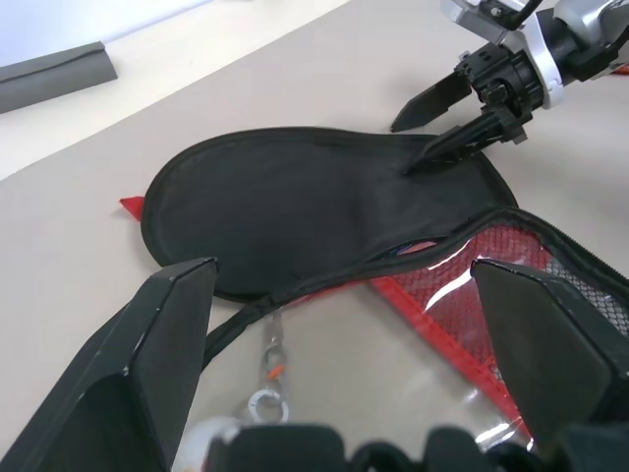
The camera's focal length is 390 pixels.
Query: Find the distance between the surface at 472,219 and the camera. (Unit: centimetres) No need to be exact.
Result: around 26 centimetres
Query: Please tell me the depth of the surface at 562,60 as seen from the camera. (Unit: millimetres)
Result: around 253 millimetres
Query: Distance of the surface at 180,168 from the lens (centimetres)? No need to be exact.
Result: around 33 centimetres
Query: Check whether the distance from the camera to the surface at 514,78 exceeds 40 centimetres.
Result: no
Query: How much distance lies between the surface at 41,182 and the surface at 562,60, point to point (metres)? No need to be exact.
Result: around 0.42 metres
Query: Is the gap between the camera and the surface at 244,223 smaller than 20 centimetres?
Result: no
